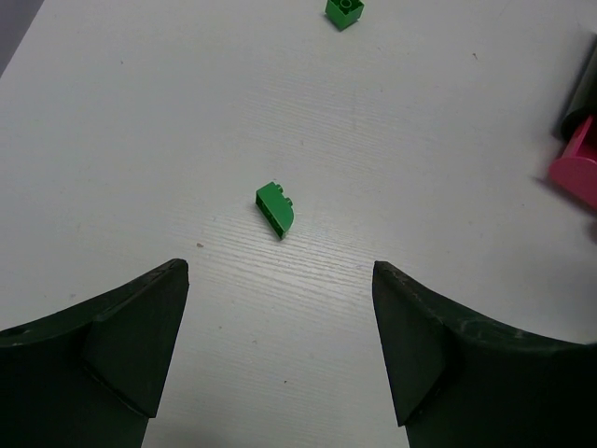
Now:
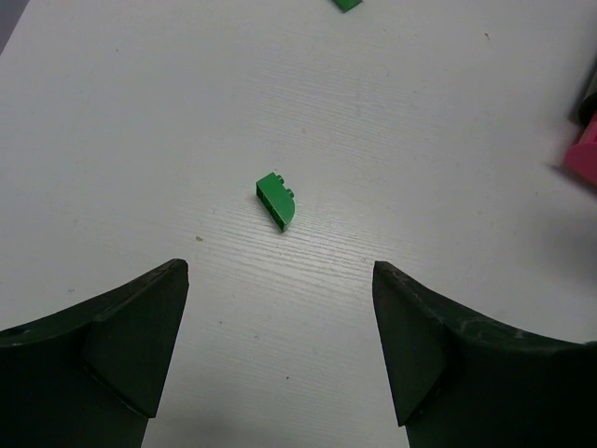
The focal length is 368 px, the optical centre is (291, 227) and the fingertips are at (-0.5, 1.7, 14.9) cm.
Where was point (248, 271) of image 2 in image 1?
[247, 277]
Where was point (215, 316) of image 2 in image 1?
[214, 321]
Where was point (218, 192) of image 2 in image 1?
[219, 200]
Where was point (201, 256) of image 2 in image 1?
[201, 262]
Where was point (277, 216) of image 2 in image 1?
[276, 223]
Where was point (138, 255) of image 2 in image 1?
[139, 260]
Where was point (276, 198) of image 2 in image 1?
[275, 206]
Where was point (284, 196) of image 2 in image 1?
[283, 204]
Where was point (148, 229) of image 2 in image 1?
[149, 235]
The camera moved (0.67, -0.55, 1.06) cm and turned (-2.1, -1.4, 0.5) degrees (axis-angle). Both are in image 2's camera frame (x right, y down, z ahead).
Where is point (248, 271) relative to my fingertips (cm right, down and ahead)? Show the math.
In image 1: (247, 277)
Lens distortion: small
With the camera's turn undone = (247, 277) rotated by (2.1, 1.4, -0.5) degrees = (257, 264)
Disparity in x = 257 - 248 = 9 px, too small to triangulate
Depth ~ 34.1 cm
Right of the camera = (x - centre x) * depth / focal length = (248 - 291) * 34.1 / 368 = -4.0 cm
Down from the camera = (y - centre y) * depth / focal length = (271 - 227) * 34.1 / 368 = 4.1 cm
From the fingertips = (right, down, depth) - fingertips = (-4.0, 4.1, 34.1) - (-0.5, 1.7, 14.9) = (-3.5, 2.4, 19.2) cm
Is that point where the fingertips would close? no
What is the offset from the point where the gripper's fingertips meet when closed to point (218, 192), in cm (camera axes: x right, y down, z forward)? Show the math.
In image 1: (219, 200)
Lens distortion: small, but the point shifts too little to triangulate reliably
Depth ~ 35.6 cm
Right of the camera = (x - centre x) * depth / focal length = (218 - 291) * 35.6 / 368 = -7.1 cm
Down from the camera = (y - centre y) * depth / focal length = (192 - 227) * 35.6 / 368 = -3.4 cm
From the fingertips = (right, down, depth) - fingertips = (-7.1, -3.4, 35.6) - (-0.5, 1.7, 14.9) = (-6.6, -5.1, 20.7) cm
Is that point where the fingertips would close? no
